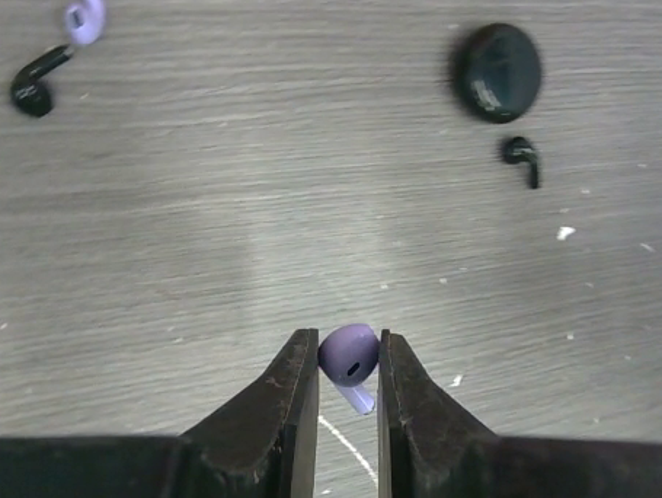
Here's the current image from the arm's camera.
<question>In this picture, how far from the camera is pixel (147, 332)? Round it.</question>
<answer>It's about 0.26 m away.</answer>
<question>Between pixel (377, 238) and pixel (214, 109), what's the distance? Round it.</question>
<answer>It comes to 0.10 m.</answer>
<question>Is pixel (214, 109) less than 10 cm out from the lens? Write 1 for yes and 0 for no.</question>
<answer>0</answer>
